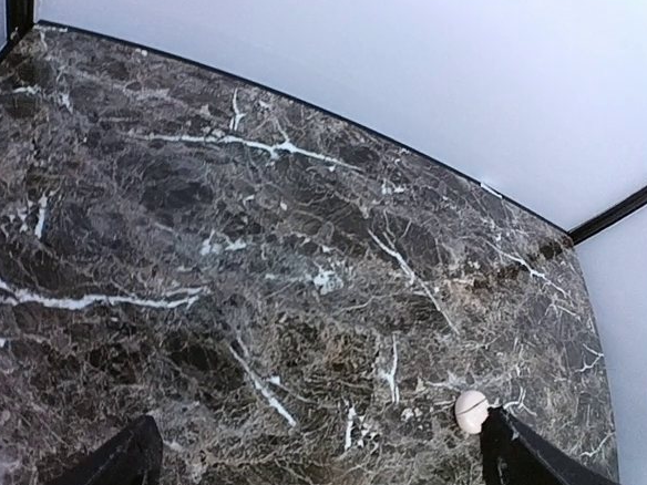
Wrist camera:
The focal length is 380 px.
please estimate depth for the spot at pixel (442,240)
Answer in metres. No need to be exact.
Roughly 0.50 metres.
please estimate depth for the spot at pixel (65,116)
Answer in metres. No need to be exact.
Roughly 0.30 metres.
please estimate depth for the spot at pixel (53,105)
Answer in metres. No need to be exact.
Roughly 0.29 metres.
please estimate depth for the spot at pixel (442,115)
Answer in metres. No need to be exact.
Roughly 0.54 metres.
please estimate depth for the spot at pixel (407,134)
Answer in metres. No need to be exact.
Roughly 0.57 metres.
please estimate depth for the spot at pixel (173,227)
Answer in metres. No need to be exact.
Roughly 0.31 metres.
